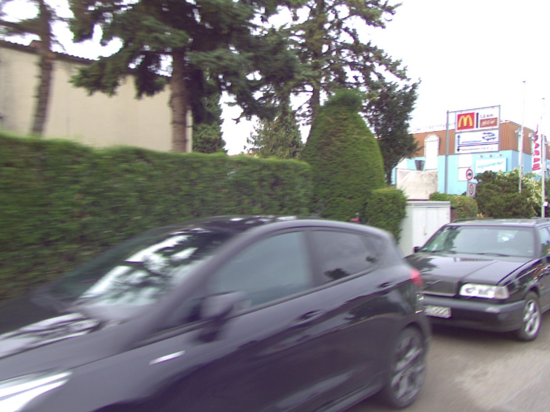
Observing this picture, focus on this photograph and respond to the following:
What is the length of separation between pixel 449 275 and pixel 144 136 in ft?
43.2

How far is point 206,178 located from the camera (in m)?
6.39

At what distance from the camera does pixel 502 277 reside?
518 cm

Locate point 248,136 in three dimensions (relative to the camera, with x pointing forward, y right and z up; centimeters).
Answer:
(3818, -238, 592)

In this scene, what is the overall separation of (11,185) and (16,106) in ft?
32.6

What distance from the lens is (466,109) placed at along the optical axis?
14.2 m

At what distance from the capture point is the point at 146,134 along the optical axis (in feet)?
52.7

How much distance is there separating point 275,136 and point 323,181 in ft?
93.2

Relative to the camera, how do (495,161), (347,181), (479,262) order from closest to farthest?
(479,262), (347,181), (495,161)

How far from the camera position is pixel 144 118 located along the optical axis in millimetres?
15993

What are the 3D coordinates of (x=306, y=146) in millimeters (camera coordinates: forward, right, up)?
(10750, 748, 1400)

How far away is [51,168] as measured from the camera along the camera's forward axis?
486cm

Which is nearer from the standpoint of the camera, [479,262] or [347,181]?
[479,262]

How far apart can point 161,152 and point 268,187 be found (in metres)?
2.22

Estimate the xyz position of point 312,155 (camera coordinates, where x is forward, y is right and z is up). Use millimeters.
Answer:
(10356, 864, 1149)

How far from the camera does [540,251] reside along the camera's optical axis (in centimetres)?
617

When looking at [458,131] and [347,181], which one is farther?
[458,131]

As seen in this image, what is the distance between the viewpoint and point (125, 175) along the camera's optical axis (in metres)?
5.48

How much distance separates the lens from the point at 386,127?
14.5 metres

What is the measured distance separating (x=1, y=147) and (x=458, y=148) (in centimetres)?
1324

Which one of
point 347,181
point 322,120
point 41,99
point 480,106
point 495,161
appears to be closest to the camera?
point 41,99

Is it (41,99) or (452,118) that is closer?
(41,99)

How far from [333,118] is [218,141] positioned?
13.3 metres
